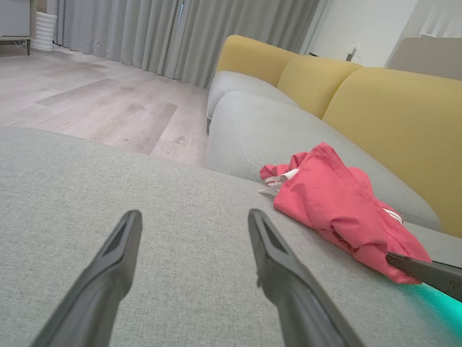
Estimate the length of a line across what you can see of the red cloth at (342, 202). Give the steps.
Real size: about 21.0 cm
Endpoints: (282, 164), (429, 257)
Size in the image = sqrt((429 - 282)^2 + (257 - 164)^2) = 174 px
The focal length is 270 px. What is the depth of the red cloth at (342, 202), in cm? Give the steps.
Distance from the camera = focal length * real size / size in the image = 270 * 21.0 / 174 = 32.6 cm
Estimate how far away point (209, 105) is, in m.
1.84
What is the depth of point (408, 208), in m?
0.65
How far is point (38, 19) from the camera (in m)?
2.47
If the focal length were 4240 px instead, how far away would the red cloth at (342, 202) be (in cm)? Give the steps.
Distance from the camera = focal length * real size / size in the image = 4240 * 21.0 / 174 = 511.7 cm
